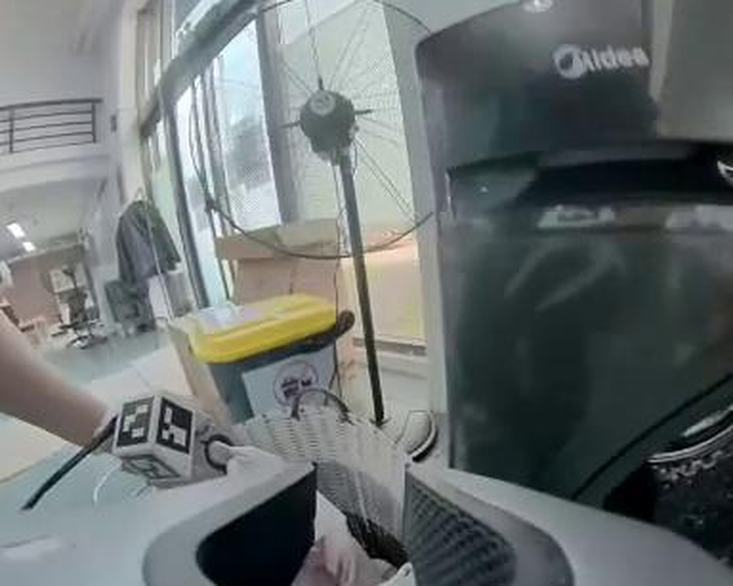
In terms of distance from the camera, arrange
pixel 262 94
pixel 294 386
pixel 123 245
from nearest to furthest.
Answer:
pixel 294 386 → pixel 262 94 → pixel 123 245

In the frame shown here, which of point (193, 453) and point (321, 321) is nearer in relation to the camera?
point (193, 453)

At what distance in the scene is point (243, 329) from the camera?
0.62m

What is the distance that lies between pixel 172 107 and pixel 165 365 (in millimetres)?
2446

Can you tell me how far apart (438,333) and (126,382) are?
218.4 cm

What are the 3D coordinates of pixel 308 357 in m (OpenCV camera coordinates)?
(-0.139, 0.153, 0.668)

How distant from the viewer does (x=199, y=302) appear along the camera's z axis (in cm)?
268.2

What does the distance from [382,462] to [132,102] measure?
4.49 meters

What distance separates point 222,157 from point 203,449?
7.586ft

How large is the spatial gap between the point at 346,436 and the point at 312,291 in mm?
791

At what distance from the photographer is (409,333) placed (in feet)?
4.99

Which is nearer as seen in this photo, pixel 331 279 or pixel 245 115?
pixel 331 279

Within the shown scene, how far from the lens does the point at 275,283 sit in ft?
3.88

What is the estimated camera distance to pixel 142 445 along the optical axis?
0.21 m

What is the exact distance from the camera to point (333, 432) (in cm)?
49.8

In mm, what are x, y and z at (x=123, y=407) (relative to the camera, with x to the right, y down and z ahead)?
(-268, 120, 245)

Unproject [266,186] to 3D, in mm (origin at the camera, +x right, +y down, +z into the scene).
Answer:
(-650, -710, 1810)

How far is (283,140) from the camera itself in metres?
1.60

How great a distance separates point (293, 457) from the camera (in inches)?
20.74

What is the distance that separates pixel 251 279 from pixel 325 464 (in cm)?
98.0

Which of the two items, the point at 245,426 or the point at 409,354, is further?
the point at 409,354

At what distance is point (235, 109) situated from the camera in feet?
6.00

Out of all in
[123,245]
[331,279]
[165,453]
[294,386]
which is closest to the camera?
[165,453]
